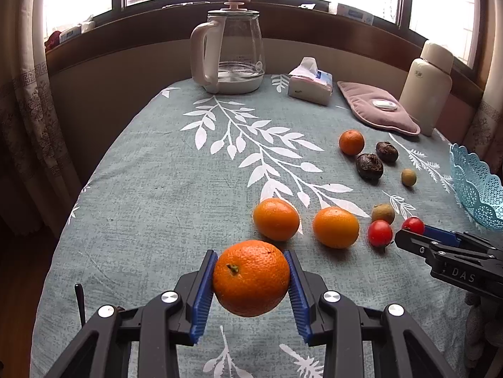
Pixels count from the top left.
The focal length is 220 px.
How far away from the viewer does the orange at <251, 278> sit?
9 centimetres
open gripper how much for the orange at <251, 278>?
4 centimetres
